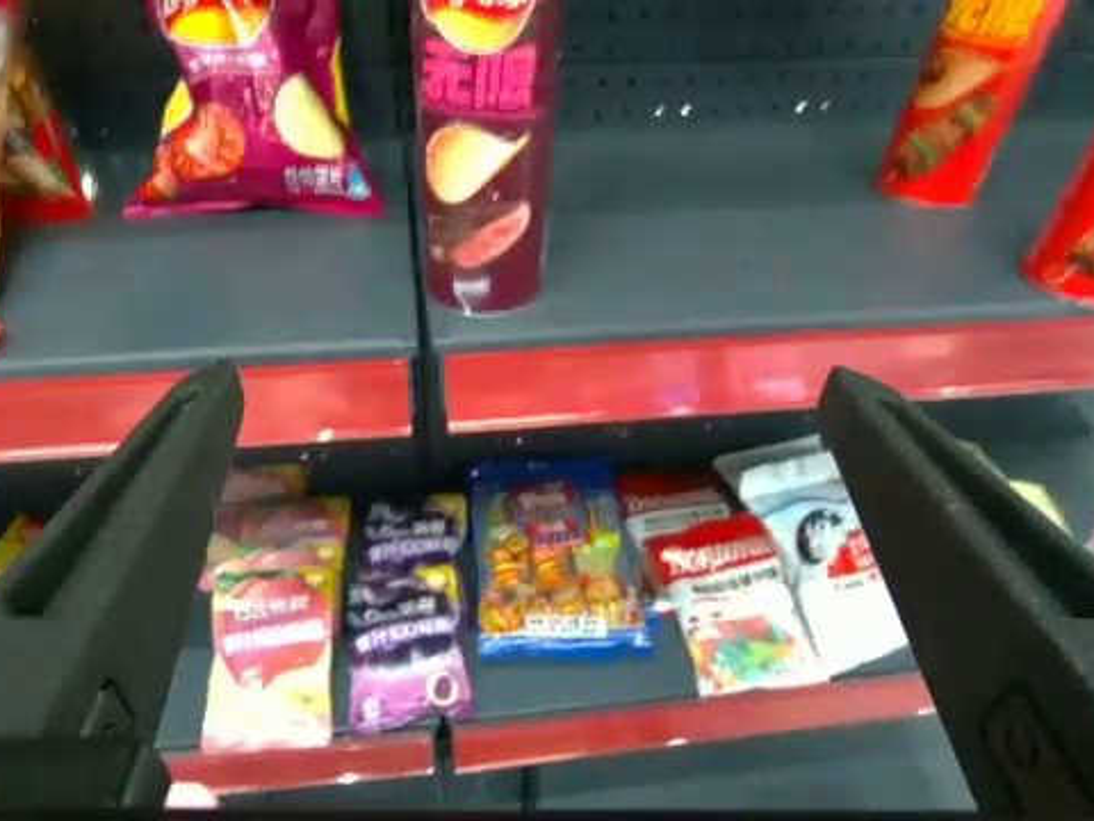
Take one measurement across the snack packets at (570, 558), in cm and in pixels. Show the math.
Actual size ≈ 16.1 cm
Edge pixels: (476, 563), (633, 556)
Apparent size = √((633 - 476)² + (563 - 556)²) = 157 px
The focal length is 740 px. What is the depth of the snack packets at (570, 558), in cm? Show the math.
Depth = focal length × actual size / apparent size = 740 × 16.1 / 157 = 75.9 cm
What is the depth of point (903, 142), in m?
0.508
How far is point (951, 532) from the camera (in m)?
0.090
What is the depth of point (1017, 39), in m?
0.445
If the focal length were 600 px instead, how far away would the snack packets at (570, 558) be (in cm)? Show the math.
Depth = focal length × actual size / apparent size = 600 × 16.1 / 157 = 61.5 cm
